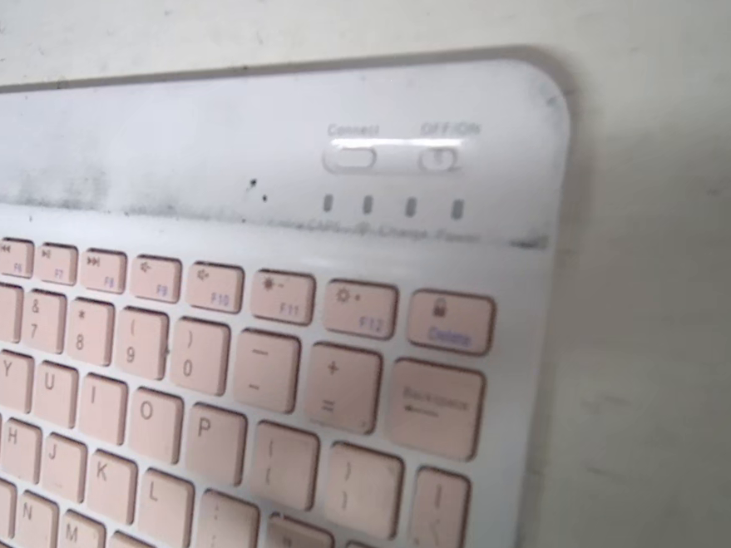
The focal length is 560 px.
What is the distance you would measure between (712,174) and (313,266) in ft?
0.214

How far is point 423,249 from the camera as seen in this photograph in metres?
0.103

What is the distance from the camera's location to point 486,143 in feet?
0.331

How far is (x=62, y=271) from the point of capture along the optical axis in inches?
5.16

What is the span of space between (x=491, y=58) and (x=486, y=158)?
0.016m

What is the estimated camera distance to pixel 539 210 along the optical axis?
0.099 m

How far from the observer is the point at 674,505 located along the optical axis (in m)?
0.098

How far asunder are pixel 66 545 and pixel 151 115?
101 mm

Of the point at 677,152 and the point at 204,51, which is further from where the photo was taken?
the point at 204,51

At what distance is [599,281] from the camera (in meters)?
0.102

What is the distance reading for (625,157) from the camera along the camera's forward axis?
0.101 metres

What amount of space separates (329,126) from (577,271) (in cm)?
5.0

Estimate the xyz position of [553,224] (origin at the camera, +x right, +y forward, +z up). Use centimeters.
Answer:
(3.0, 9.8, 0.7)

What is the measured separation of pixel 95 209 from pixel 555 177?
0.101 m

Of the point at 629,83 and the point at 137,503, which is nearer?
the point at 629,83

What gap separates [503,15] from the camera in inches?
4.16

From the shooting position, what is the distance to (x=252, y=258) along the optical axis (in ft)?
0.370

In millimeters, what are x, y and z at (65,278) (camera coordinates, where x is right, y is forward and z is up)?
(-75, 131, -1)

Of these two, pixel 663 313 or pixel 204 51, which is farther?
pixel 204 51

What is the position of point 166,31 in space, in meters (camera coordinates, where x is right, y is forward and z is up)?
(-0.046, 0.128, 0.052)

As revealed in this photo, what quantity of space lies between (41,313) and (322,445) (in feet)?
0.270
